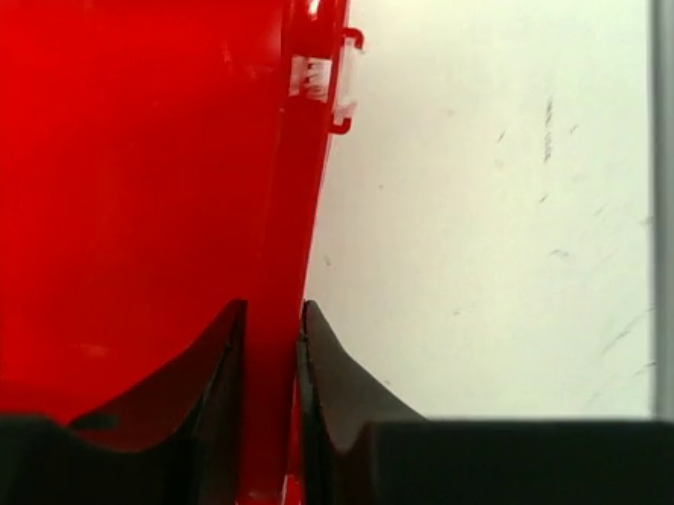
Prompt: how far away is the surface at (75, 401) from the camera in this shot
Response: 205 millimetres.

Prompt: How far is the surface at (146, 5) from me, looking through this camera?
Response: 168 millimetres.

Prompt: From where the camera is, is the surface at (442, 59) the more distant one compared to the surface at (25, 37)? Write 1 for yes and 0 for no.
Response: 1

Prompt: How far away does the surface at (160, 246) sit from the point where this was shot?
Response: 194 millimetres.

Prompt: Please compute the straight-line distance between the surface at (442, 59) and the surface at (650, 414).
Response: 234 millimetres.

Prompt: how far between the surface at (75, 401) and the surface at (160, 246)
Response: 66 millimetres.

